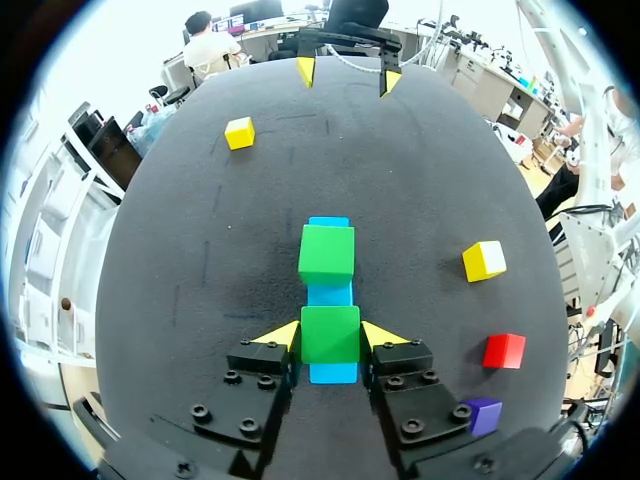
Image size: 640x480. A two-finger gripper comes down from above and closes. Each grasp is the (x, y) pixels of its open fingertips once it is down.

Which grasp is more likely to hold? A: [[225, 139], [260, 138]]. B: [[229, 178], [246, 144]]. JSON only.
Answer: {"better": "A", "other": "finger_hits_object"}

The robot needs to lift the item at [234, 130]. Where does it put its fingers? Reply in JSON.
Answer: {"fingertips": [[224, 142], [261, 134]]}

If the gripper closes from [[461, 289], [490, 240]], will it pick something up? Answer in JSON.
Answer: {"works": true}

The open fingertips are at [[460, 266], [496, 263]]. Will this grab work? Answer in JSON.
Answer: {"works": true}

